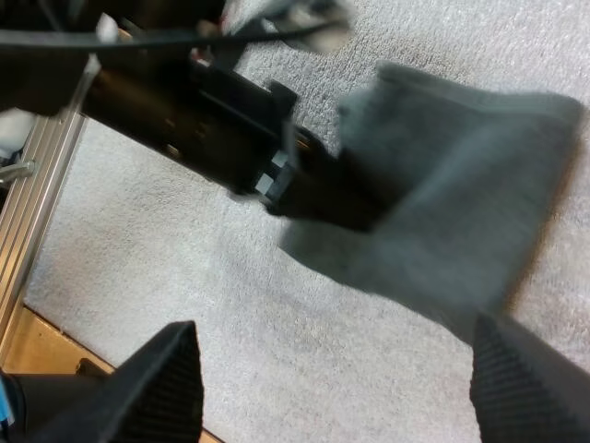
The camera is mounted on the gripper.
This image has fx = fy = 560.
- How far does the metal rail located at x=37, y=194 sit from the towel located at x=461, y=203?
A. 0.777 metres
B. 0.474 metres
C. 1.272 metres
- B
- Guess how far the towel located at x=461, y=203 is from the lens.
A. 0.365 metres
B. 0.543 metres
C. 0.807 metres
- A
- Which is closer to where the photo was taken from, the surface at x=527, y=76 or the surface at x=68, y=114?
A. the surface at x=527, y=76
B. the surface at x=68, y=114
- A
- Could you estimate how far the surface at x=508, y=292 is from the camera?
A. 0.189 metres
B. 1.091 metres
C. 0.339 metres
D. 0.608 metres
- C
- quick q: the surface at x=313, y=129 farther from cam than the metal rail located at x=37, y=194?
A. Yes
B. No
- B
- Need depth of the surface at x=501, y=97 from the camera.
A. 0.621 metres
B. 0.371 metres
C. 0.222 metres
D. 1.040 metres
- B
